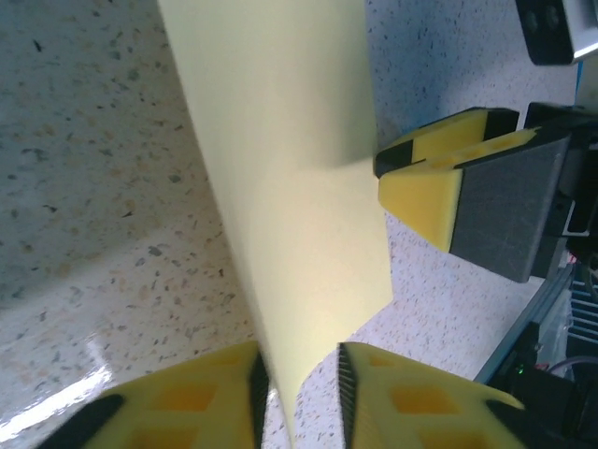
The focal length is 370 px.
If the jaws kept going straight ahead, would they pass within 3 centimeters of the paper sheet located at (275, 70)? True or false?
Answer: False.
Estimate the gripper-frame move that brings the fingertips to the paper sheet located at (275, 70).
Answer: 1.3 centimeters left; 6.1 centimeters up; 9.5 centimeters forward.
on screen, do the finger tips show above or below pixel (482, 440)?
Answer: Above.
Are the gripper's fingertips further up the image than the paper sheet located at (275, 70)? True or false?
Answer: False.
